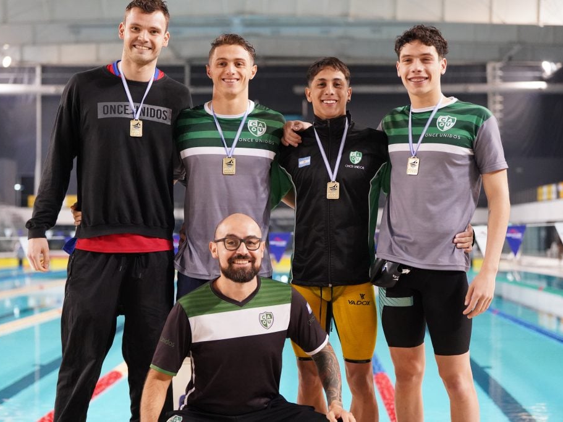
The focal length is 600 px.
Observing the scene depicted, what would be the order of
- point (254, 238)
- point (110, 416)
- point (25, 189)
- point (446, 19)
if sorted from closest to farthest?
point (254, 238), point (110, 416), point (446, 19), point (25, 189)

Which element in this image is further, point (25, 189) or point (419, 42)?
point (25, 189)

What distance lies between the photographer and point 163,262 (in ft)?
8.34

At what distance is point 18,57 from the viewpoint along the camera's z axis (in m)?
21.2

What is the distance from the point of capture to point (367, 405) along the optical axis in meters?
2.75

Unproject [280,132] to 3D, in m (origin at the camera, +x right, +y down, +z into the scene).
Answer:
(0.00, -0.37, 2.85)

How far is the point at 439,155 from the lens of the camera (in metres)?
2.58

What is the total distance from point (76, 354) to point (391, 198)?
1.50 m

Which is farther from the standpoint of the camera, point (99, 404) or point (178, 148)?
point (99, 404)

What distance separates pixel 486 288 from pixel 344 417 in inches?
32.1

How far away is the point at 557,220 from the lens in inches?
697

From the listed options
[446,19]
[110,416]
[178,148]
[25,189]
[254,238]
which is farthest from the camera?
[25,189]

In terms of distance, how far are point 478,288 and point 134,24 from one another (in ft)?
5.94

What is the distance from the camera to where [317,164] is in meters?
2.79

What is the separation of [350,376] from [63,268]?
1539 cm

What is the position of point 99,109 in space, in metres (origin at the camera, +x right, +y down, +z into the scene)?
(-0.77, -0.43, 2.52)

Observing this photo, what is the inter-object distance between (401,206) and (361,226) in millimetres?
235

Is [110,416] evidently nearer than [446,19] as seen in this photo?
Yes

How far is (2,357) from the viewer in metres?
5.82

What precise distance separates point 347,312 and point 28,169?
21.9m

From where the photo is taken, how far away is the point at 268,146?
2.77 m

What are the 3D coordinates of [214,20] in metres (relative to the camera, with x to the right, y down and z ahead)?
(-1.81, -5.17, 16.28)

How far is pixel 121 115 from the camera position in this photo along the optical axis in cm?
251
